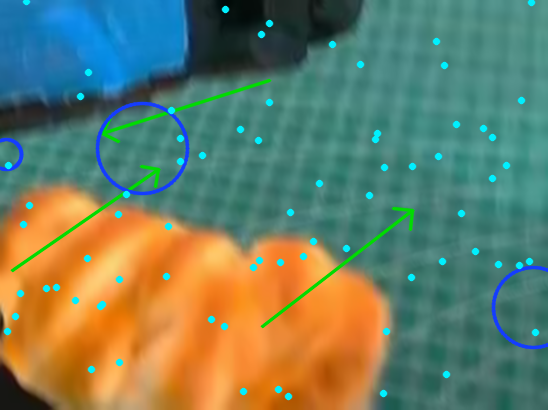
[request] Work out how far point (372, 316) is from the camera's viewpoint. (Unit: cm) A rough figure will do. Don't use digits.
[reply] Nineteen centimetres.
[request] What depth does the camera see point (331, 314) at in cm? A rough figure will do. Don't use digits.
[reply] Nineteen centimetres.
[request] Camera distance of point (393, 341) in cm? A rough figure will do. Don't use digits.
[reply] Twenty-three centimetres.
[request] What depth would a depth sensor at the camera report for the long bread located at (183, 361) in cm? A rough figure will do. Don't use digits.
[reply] Nineteen centimetres.
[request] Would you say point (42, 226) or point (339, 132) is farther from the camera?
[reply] Point (339, 132).
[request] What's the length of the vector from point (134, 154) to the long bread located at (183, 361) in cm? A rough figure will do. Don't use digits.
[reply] Eleven centimetres.
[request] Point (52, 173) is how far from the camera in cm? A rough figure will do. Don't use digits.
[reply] Twenty-seven centimetres.
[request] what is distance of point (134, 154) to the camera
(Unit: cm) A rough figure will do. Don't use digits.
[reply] Twenty-eight centimetres.
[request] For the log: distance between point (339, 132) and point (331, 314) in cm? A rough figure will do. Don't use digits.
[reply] Eleven centimetres.
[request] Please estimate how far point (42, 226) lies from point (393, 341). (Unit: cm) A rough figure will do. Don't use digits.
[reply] Ten centimetres.
